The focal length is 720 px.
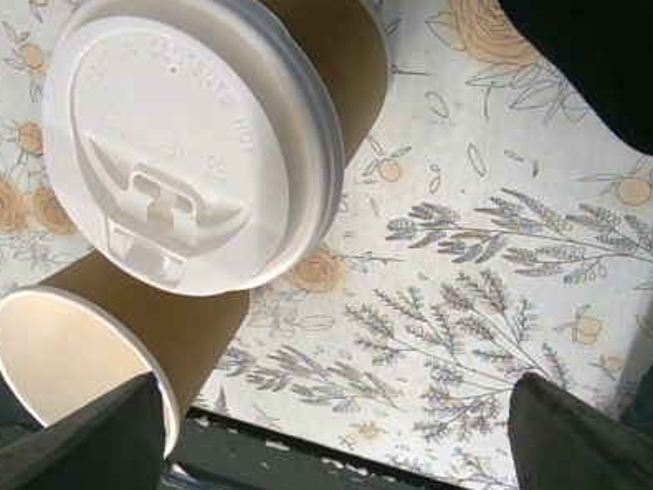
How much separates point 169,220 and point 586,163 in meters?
0.144

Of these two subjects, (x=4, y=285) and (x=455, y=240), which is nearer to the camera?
(x=455, y=240)

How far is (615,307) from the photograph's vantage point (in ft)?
0.888

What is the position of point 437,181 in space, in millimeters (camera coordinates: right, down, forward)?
(42, -24, 276)

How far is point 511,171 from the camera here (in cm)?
26.2

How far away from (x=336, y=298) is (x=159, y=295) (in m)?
0.088

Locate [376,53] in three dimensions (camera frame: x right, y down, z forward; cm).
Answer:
(1.7, -6.3, 24.1)

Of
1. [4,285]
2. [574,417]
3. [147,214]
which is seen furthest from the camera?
[4,285]

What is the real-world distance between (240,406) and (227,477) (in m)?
0.068

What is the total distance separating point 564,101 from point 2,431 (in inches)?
18.00

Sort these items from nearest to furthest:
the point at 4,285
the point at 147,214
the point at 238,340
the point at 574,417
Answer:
the point at 574,417 < the point at 147,214 < the point at 238,340 < the point at 4,285

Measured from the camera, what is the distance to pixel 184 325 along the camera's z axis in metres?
0.275

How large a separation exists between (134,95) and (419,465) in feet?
0.816

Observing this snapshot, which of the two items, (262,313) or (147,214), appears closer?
(147,214)

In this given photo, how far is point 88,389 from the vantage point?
28.1cm

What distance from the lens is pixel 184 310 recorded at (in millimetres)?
276

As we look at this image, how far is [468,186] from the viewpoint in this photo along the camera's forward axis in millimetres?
272

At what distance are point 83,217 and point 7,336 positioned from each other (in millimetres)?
102

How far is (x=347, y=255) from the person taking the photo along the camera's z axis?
0.312 meters

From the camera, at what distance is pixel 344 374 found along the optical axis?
1.142ft

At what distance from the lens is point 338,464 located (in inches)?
15.11

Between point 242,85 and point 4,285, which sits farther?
point 4,285

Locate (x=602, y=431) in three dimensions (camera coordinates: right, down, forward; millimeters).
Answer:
(41, 28, 105)
